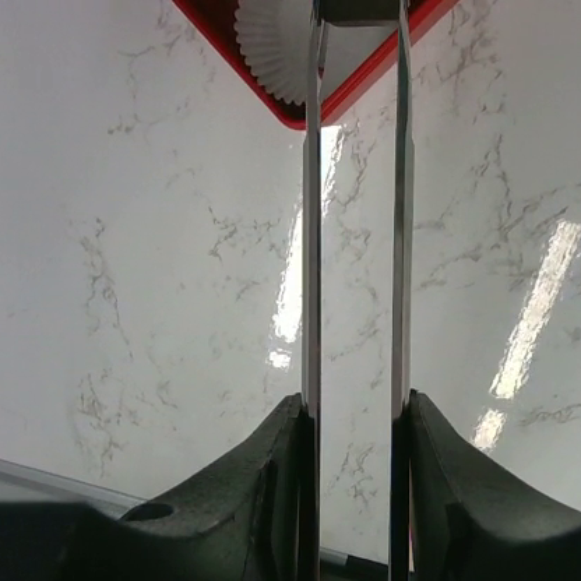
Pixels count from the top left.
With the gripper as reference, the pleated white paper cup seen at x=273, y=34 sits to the left.
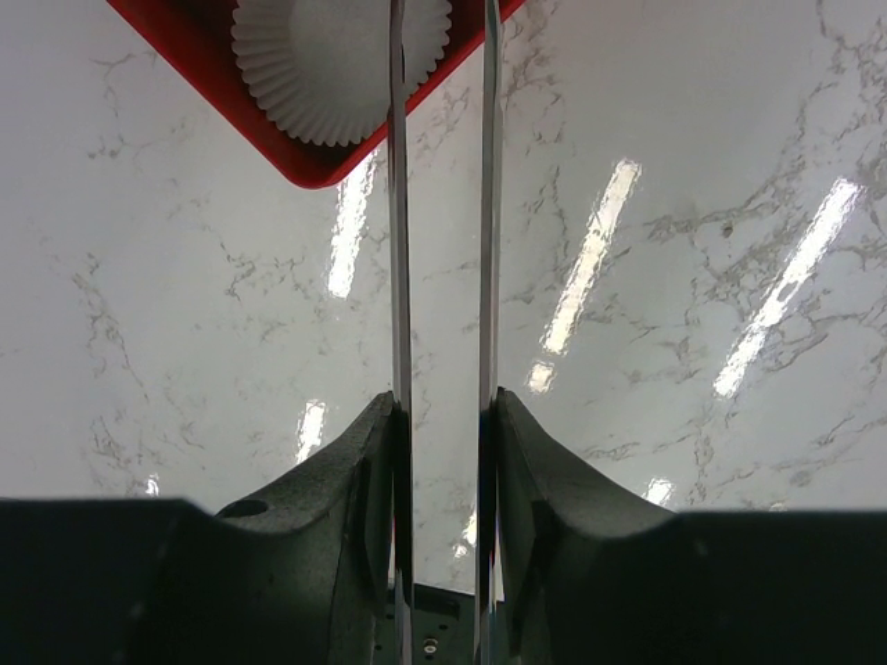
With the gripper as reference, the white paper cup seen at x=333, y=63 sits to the left.
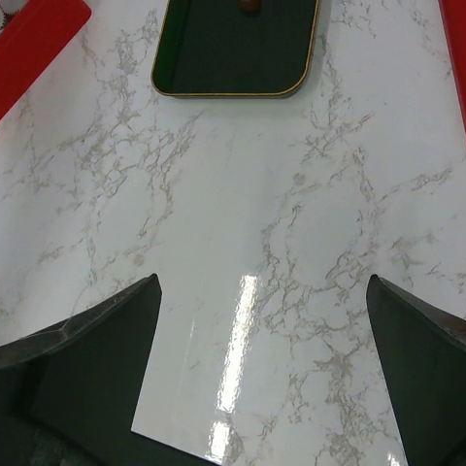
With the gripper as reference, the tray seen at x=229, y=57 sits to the left.
